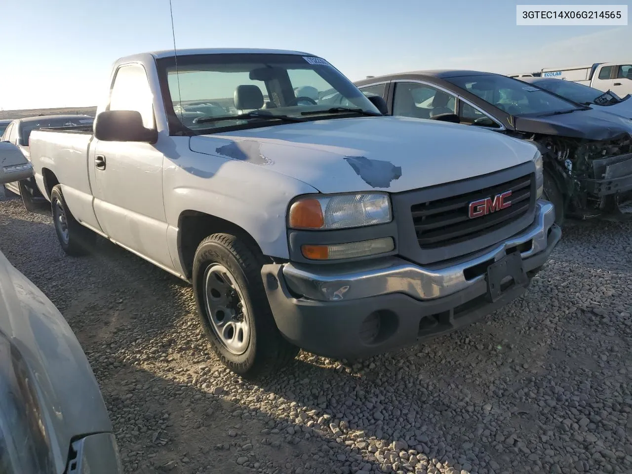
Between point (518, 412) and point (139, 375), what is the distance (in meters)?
2.17

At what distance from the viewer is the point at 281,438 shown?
2.40 meters

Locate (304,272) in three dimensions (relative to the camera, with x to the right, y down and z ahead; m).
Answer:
(-0.05, 0.16, 2.20)

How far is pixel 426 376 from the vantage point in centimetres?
281

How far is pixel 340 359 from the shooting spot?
2.70 metres

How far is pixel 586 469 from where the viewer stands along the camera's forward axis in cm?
211

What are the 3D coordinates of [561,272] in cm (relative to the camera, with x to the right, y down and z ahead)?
(206, 30, 413)

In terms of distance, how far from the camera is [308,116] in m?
3.42

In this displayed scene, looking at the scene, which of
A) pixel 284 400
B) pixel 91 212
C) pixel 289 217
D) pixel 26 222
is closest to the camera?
pixel 289 217

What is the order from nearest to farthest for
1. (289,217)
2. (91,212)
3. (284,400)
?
1. (289,217)
2. (284,400)
3. (91,212)

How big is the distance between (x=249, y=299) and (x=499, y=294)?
130 centimetres

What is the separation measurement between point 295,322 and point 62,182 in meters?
3.74

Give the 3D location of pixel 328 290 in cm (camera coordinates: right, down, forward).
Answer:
(5, 23, 217)

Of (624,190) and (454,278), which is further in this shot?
(624,190)

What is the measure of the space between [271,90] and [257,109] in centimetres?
34

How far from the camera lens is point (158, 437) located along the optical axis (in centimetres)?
246

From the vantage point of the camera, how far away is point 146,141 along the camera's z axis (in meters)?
3.12

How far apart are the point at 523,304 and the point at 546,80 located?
241 inches

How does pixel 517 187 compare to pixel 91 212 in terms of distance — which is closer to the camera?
pixel 517 187

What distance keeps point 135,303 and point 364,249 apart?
8.54ft

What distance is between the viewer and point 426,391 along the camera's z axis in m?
2.68

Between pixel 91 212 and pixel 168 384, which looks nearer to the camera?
pixel 168 384

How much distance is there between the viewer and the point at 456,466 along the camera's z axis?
2.16m
